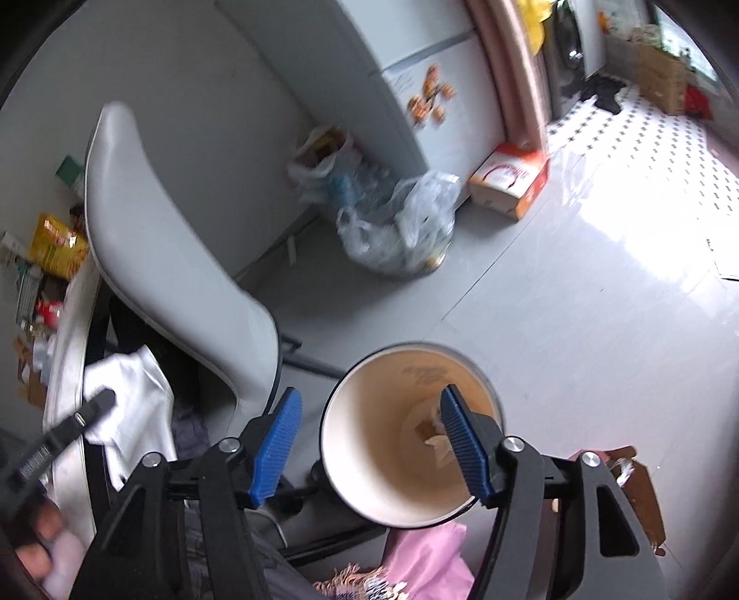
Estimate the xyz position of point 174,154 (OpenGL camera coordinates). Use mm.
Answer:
(-706, 587, -721)

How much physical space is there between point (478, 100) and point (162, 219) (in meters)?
0.943

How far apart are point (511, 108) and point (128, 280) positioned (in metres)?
1.158

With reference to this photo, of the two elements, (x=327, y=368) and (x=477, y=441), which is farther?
(x=327, y=368)

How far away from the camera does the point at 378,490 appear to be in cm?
37.9

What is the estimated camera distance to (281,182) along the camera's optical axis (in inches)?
41.64

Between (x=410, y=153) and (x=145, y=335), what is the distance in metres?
0.857

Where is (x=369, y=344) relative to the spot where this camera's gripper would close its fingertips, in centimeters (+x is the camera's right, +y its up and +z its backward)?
(-0.1, -5.1, -75.7)

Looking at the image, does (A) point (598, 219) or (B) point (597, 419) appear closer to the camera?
(B) point (597, 419)

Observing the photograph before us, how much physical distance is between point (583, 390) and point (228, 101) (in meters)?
1.441

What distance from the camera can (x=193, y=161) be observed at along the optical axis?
2.573ft

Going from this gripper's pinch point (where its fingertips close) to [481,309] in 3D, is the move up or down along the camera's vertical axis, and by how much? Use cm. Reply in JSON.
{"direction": "up", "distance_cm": 5.5}

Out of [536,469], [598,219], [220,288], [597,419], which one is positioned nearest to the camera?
[536,469]

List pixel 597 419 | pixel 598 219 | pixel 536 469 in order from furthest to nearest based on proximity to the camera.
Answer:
pixel 598 219 → pixel 597 419 → pixel 536 469

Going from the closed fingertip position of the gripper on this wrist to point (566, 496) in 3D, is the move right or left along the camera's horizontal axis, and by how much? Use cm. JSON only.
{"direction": "right", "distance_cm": 6.1}

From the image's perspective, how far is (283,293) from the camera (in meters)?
1.144

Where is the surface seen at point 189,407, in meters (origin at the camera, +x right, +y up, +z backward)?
(-0.314, -0.158, -0.405)

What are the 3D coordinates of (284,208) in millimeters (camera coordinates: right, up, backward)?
(-374, 473, -1149)

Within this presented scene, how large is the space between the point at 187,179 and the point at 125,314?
1.972 ft

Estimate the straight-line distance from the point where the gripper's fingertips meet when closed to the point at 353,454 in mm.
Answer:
329

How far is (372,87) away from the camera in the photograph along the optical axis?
0.556 m

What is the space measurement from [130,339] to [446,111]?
1.010 meters

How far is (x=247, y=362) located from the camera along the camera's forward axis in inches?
16.99

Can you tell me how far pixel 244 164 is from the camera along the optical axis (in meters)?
0.915

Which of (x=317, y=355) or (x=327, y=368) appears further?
(x=317, y=355)

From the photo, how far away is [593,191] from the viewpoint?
732 mm

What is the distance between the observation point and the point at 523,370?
0.656m
